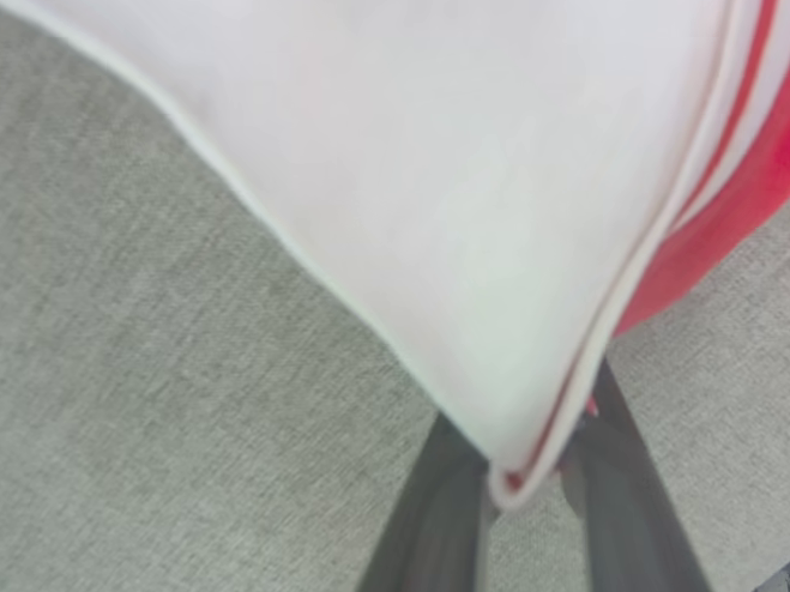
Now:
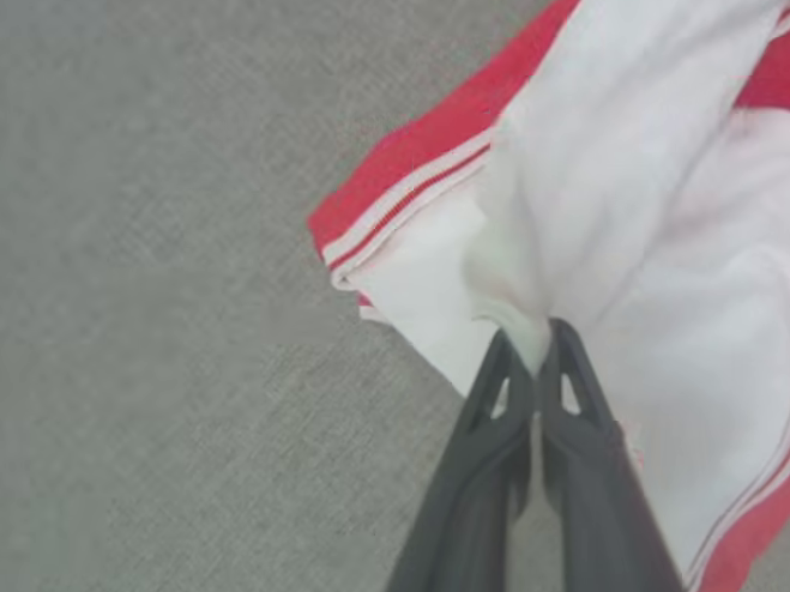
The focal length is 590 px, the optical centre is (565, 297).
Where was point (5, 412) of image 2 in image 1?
out of view
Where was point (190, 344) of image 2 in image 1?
out of view
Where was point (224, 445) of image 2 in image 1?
[51, 380]
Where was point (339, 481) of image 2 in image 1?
[253, 430]
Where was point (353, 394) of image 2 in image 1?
[255, 306]
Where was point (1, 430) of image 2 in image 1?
out of view
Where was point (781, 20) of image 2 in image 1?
out of view
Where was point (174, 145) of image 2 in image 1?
out of view
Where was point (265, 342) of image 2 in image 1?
[80, 216]
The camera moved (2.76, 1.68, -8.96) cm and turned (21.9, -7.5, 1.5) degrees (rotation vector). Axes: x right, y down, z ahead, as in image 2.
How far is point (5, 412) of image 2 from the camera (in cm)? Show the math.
Same point in image 1: out of view, so can't triangulate
Depth ≈ 23.1 cm
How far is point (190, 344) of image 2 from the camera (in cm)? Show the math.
Same point in image 1: out of view, so can't triangulate
Depth ≈ 22.1 cm
